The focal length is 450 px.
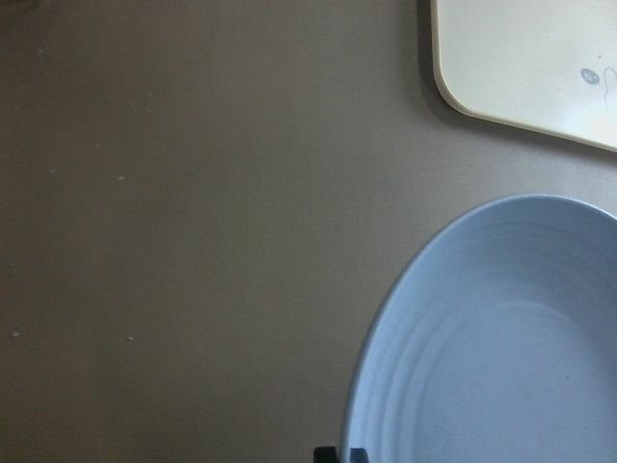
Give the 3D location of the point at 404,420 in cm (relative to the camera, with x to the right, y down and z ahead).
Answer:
(3.7, 7.2, 17.3)

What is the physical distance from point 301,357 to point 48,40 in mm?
228

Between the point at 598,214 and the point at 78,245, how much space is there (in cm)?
25.1

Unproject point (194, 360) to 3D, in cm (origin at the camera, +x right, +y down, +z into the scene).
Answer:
(-6.3, 6.9, 24.7)

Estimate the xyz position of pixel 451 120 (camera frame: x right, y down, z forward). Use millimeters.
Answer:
(114, -91, 357)

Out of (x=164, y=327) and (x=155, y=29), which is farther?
(x=155, y=29)

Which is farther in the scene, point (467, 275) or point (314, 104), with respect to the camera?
point (314, 104)

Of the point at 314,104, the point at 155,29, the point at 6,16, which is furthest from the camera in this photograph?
the point at 314,104

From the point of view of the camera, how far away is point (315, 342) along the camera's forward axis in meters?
0.278

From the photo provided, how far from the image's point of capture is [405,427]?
0.173m

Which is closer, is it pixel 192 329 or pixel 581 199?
pixel 192 329

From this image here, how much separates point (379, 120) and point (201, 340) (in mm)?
197

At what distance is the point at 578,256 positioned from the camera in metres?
0.206

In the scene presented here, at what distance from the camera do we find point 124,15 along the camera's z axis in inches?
10.33

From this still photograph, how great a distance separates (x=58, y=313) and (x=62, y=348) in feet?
0.058

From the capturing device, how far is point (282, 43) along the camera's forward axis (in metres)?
0.305

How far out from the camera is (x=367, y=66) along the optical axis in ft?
1.088

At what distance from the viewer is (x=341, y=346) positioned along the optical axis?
28.5 cm

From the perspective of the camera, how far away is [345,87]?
0.320m

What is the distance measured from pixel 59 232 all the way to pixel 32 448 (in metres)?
0.103

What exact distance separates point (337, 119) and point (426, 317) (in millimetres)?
178

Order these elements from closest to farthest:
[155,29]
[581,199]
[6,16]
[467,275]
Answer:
[467,275], [6,16], [155,29], [581,199]

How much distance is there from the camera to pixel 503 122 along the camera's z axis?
1.226 feet
